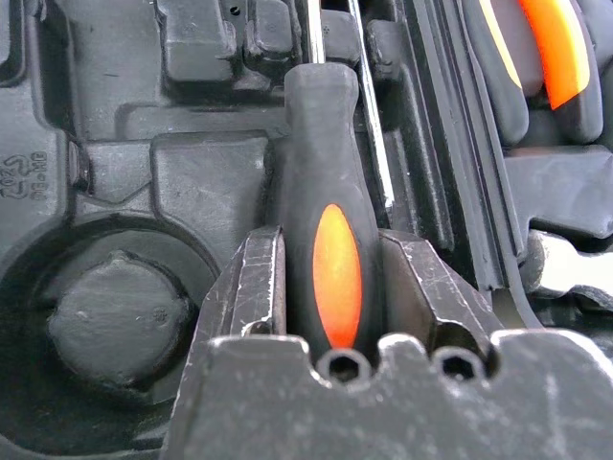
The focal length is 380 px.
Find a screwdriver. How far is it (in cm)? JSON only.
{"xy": [322, 240], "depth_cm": 8.0}
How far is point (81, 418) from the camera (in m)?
0.091
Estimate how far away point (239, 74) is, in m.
0.126
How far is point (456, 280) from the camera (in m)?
0.068
